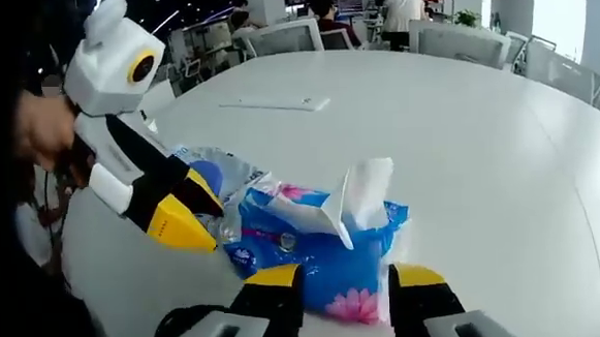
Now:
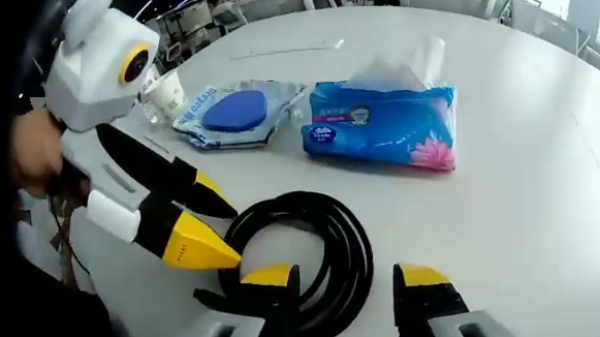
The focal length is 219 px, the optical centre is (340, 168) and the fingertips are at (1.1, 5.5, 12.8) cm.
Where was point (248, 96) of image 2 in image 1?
[209, 168]
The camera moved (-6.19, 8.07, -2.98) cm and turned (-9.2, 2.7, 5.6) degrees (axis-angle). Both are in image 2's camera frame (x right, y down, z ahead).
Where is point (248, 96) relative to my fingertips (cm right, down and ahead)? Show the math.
In image 1: (209, 168)
Lens distortion: too large to triangulate
Estimated depth ≈ 28.3 cm
Right of the camera ≈ -13.3 cm
Down from the camera ≈ -10.3 cm
Offset = (right, down, depth) − fingertips = (-13.3, -10.3, 28.3) − (1.1, 5.5, 12.8) = (-14.4, -15.8, 15.5) cm
Would the fingertips close on that exact spot? no
